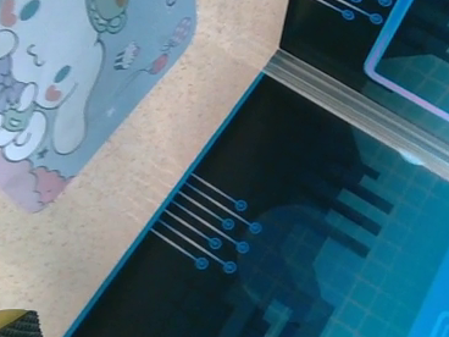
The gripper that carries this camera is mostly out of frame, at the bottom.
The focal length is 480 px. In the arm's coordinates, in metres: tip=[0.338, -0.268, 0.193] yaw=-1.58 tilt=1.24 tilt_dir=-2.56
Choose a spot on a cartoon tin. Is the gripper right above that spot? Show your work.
Cartoon tin: pixel (38, 28)
Spot straight below the gripper: left of the image
Error right in the image: about 0.038 m
Error up in the image: about -0.040 m
Image right, in the arm's axes = (cos(yaw), sin(yaw)) = (cos(-1.58), sin(-1.58)) = (-0.009, -1.000)
Image up, in the arm's axes = (-sin(yaw), cos(yaw)) = (1.000, -0.009)
Move = error right * image right + error up * image up = 0.038 * (-0.009, -1.000) + (-0.040) * (1.000, -0.009) = (-0.040, -0.038) m
Goal = tip + move = (0.338, -0.268) + (-0.040, -0.038) = (0.298, -0.306) m
Length of the move = sqrt((-0.040)^2 + (-0.038)^2) = 0.055 m
Lined up (within 0.02 m)? 0.055 >= 0.02, so no
